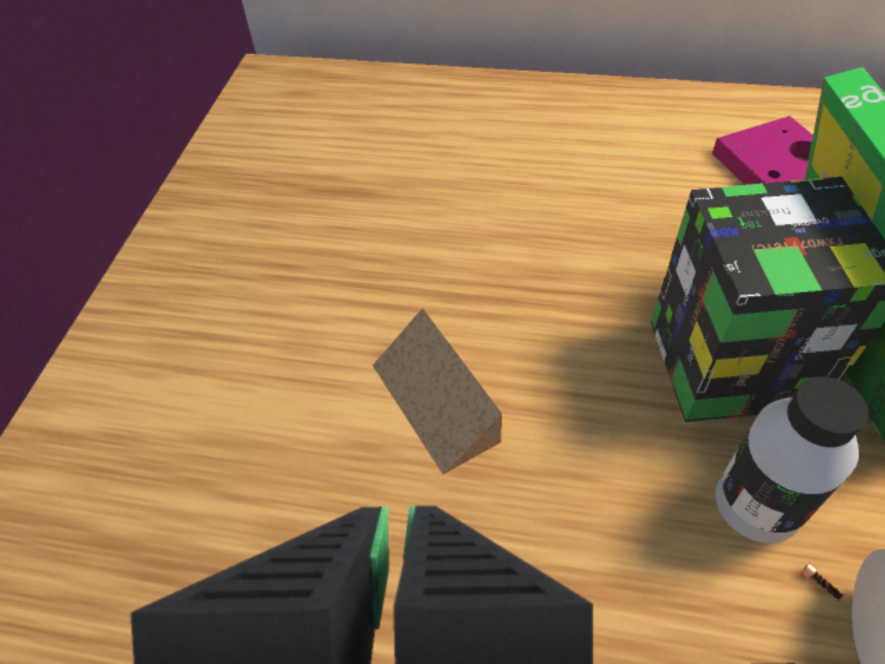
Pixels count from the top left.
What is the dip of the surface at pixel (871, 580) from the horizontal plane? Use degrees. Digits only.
90

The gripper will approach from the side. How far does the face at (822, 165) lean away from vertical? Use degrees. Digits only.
13

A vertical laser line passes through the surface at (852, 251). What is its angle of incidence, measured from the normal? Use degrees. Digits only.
0

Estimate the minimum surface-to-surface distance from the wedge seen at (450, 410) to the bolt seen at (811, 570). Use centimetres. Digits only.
17.5

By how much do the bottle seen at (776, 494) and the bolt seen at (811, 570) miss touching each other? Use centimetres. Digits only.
1.5

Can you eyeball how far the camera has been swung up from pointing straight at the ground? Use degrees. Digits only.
38

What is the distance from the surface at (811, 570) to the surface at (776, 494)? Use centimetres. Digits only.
5.8

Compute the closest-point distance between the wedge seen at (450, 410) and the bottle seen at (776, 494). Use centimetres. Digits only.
12.7

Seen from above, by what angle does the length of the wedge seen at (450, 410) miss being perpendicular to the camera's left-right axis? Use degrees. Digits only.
27

